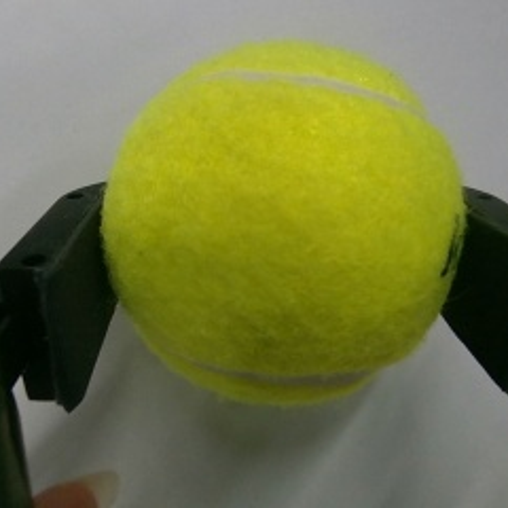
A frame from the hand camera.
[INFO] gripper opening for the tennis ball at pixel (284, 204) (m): 0.07
